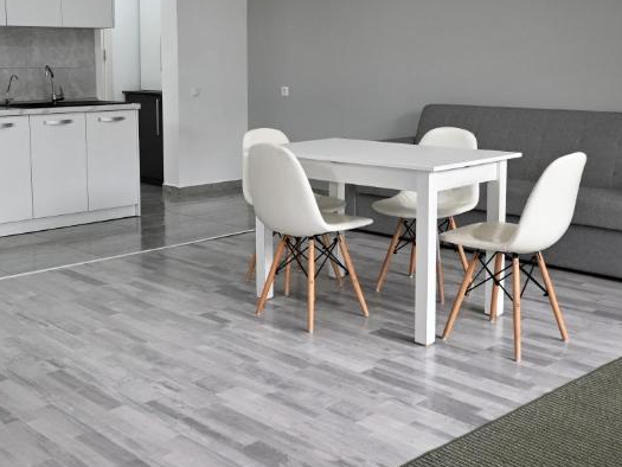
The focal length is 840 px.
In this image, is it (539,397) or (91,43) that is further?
(91,43)

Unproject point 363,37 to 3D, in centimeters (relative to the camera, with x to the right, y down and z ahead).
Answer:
(44, -166, 707)

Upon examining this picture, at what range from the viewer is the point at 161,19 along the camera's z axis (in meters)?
7.57

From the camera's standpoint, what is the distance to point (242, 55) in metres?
8.02

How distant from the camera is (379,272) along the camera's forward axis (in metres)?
5.02

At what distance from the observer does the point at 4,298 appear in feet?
14.4

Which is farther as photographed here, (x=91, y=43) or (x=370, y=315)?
(x=91, y=43)

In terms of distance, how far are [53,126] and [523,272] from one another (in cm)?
348

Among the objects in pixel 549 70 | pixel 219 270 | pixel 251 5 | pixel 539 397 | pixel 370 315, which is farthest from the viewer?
pixel 251 5

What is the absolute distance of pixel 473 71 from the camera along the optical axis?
20.9 feet

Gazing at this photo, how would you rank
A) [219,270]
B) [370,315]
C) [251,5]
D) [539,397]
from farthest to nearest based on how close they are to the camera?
[251,5] → [219,270] → [370,315] → [539,397]

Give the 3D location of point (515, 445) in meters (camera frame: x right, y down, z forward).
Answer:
(0.66, 0.68, 2.86)

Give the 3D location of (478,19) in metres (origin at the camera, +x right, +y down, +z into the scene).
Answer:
(1.24, -1.60, 6.28)

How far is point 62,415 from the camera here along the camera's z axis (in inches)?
118

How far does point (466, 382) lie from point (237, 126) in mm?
5147

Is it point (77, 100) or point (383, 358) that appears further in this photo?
point (77, 100)

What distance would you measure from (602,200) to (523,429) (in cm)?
220

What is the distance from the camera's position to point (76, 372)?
3.39 m

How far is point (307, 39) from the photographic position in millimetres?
7500

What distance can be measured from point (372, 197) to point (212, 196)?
224 centimetres

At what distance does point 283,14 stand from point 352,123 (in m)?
1.29

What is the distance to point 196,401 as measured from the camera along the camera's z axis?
3.14m

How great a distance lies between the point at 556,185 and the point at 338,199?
1.48 m
